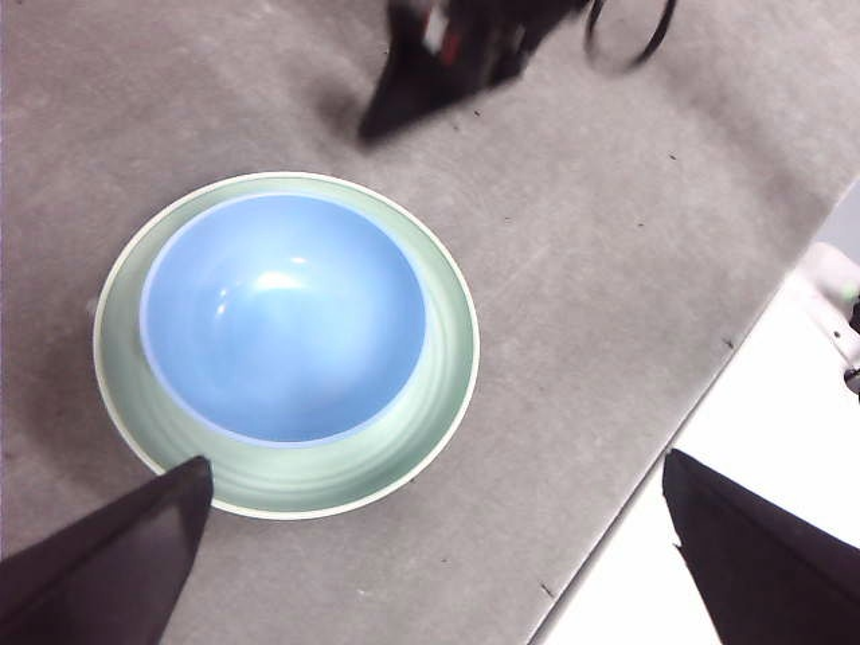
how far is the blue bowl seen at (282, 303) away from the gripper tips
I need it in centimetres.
25 centimetres
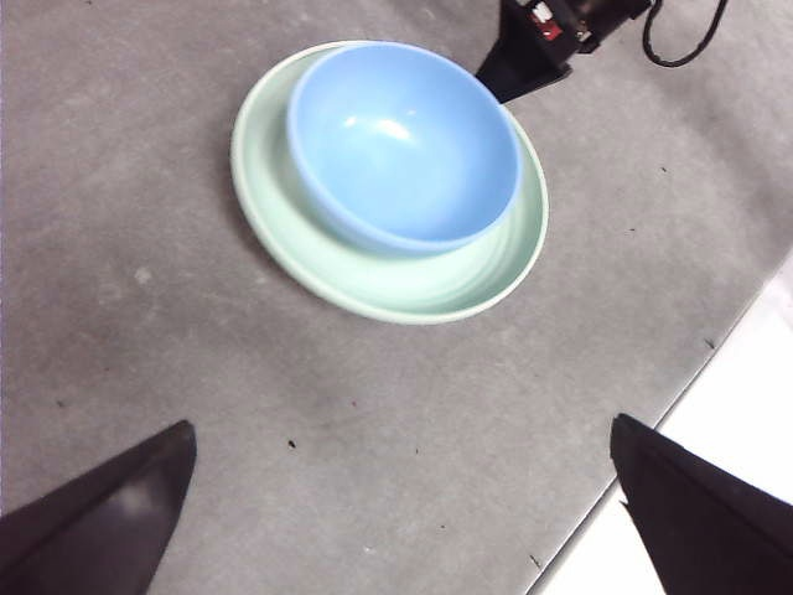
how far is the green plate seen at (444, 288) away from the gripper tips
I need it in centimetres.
26 centimetres
